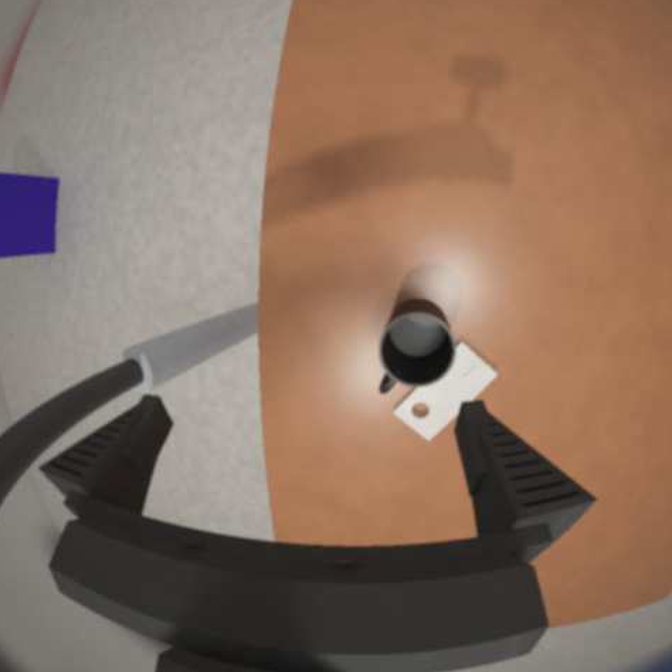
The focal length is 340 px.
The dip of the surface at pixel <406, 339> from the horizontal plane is 0°.
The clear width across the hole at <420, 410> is 2.5 cm.
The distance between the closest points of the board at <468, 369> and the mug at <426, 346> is 1.2 cm.
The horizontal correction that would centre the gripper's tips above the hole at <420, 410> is 15.8 cm.
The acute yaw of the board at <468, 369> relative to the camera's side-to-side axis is 51°.
